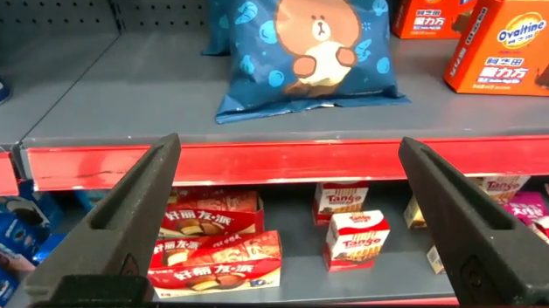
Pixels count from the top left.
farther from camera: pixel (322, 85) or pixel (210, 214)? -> pixel (210, 214)
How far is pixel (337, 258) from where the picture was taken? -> 559 mm
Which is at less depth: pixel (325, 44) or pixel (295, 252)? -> pixel (325, 44)
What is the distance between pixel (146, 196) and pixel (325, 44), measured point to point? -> 252 mm
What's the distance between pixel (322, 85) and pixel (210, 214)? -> 389 mm
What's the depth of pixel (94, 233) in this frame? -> 73 mm
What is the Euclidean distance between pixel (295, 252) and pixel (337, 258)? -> 97 mm
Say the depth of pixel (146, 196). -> 89 mm
